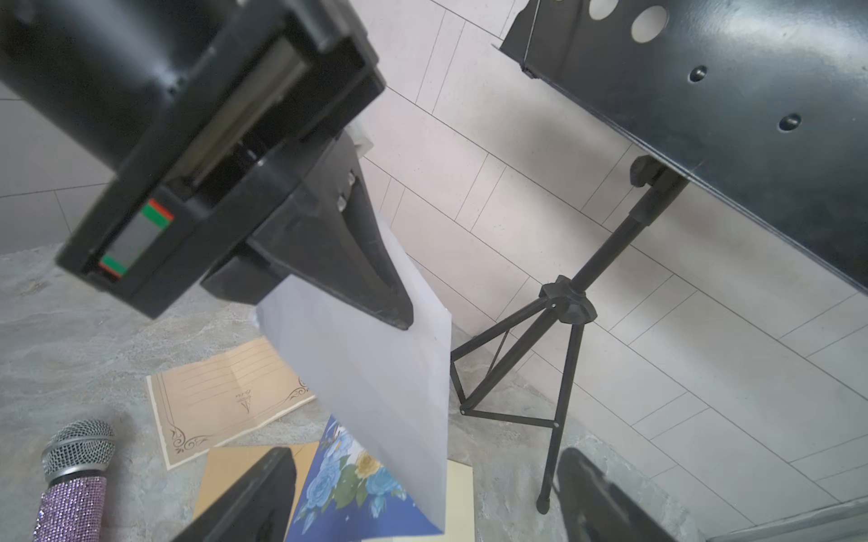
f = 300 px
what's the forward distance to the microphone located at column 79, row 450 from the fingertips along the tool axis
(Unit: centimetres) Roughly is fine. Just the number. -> 13
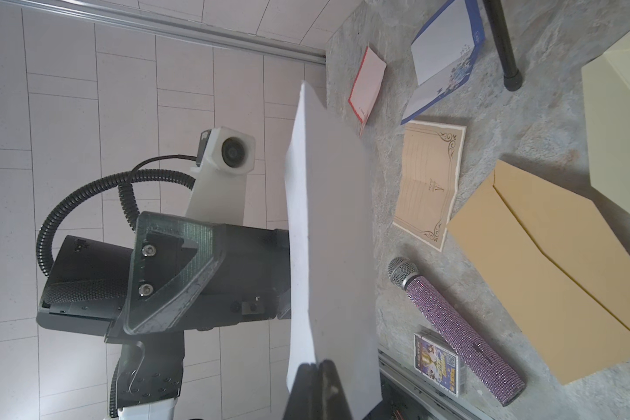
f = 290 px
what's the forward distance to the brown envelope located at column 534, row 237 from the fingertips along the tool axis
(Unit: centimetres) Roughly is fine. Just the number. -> 24
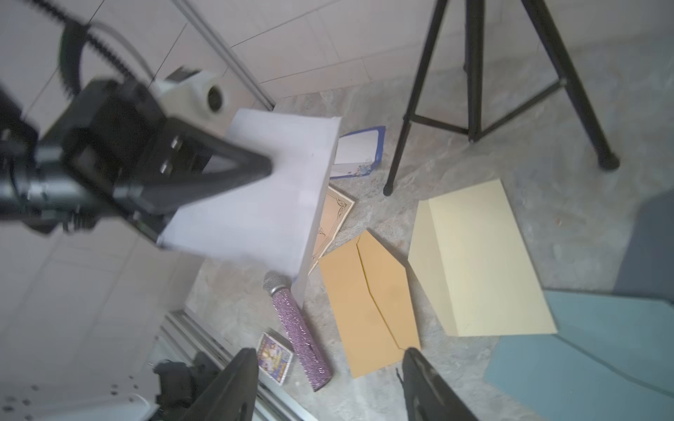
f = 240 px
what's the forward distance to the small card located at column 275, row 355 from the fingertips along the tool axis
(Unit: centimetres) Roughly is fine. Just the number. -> 25
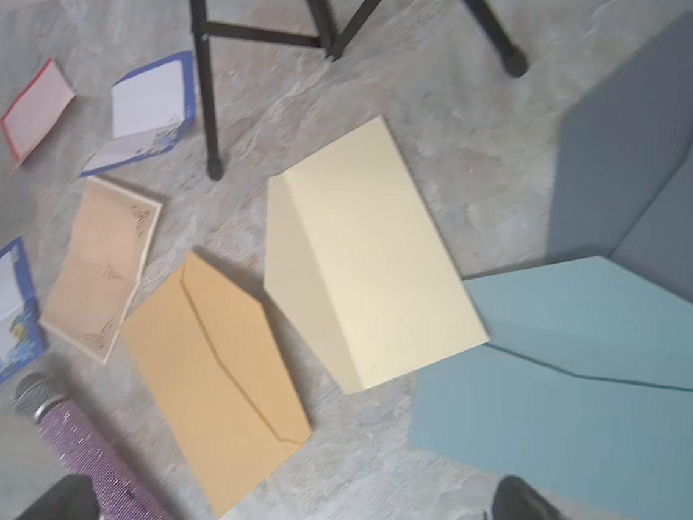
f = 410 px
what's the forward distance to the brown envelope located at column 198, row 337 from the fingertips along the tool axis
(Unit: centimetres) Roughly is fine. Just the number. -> 29
